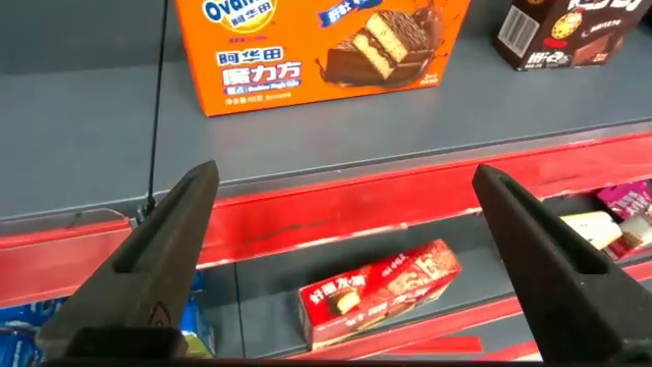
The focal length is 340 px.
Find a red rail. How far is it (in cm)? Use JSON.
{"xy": [336, 204], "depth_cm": 20.8}
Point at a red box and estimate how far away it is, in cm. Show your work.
Pixel: (378, 291)
Edges: (308, 319), (460, 265)
Span in the image = sqrt((460 - 308)^2 + (319 - 265)^2) = 161 px
Real span ≈ 23.8 cm
Distance from the camera = focal length * real span / span in the image = 340 * 23.8 / 161 = 50.3 cm
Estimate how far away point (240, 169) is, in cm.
20.2
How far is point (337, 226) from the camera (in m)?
0.216
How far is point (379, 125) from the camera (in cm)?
23.2
